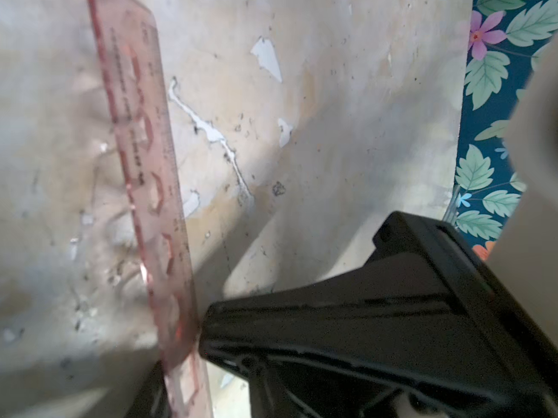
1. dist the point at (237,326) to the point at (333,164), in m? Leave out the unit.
0.106
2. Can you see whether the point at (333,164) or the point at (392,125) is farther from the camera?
point at (392,125)
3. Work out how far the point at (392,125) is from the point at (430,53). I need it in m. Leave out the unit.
0.097
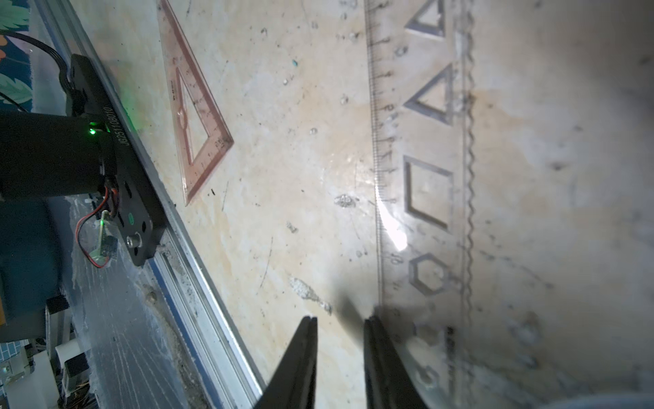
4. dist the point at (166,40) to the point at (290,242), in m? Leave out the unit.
0.146
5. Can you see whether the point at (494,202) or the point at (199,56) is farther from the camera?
point at (199,56)
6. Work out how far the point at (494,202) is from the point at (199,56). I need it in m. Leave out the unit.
0.159
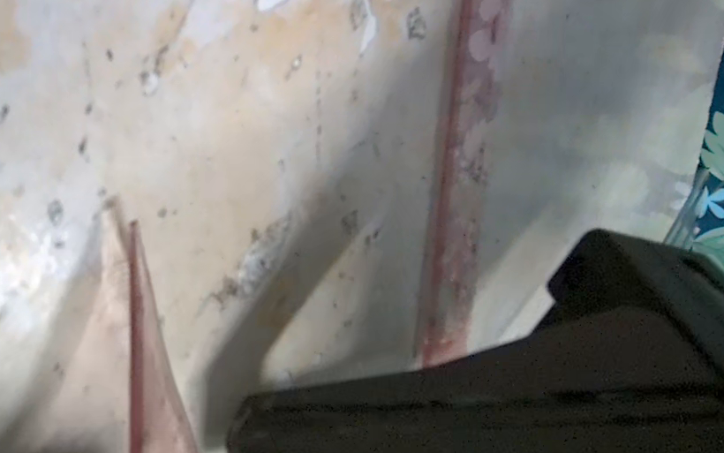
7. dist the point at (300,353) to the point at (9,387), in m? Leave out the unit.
0.071
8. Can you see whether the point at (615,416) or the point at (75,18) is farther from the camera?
point at (615,416)
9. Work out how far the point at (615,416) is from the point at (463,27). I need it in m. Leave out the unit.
0.093
